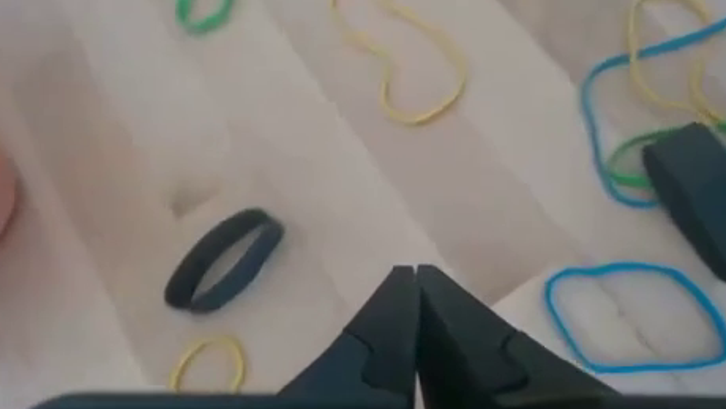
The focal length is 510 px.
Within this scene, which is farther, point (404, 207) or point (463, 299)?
point (404, 207)

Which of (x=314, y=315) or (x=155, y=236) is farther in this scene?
(x=155, y=236)

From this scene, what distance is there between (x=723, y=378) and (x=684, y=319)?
2.4cm

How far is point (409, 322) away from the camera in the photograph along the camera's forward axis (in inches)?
3.18

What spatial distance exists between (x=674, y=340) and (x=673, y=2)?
0.149 m

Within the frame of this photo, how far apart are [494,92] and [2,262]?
0.836 ft

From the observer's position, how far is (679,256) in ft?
0.669

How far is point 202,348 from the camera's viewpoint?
0.749 ft

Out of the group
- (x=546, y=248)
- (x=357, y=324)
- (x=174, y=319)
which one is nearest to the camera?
(x=357, y=324)

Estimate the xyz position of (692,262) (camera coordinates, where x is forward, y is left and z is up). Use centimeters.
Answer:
(20.2, -13.1, -2.3)

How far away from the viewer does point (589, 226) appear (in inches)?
8.39

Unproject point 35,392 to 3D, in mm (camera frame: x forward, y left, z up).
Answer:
(237, 152, -87)

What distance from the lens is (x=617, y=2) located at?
0.774ft

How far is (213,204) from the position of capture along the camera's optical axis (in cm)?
24.5

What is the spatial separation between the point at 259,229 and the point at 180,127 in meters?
0.071

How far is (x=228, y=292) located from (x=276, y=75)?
0.358 ft

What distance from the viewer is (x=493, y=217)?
0.725 ft

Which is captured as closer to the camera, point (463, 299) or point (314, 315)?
point (463, 299)

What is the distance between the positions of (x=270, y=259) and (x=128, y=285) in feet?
0.231

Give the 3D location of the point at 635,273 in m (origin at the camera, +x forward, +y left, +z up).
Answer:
(0.205, -0.110, -0.028)

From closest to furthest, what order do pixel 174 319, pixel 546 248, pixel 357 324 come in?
pixel 357 324 → pixel 546 248 → pixel 174 319

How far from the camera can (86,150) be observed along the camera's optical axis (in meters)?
0.265

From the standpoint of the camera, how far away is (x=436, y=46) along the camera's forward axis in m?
0.246
